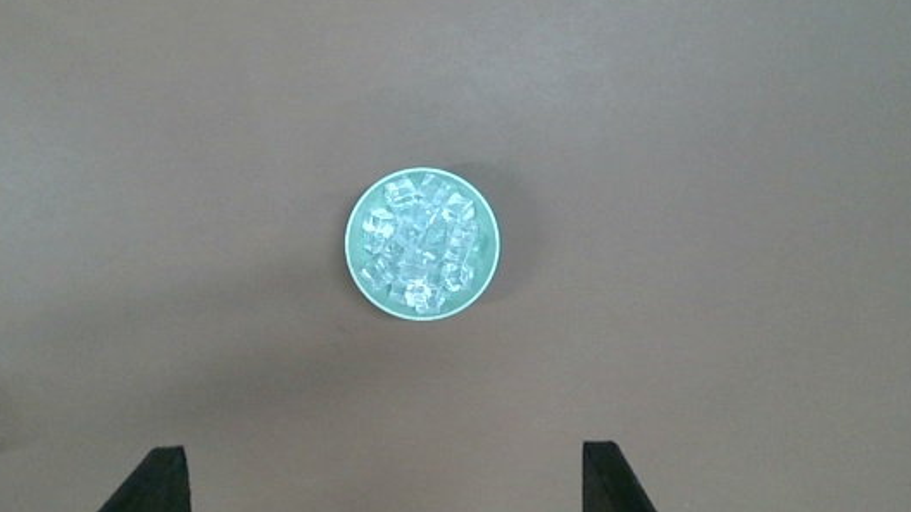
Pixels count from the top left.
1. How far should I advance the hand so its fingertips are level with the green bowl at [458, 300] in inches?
16.4 inches
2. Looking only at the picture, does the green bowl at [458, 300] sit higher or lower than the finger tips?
Higher
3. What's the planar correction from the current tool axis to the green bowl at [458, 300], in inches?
Right by 1.5 inches, down by 2.6 inches
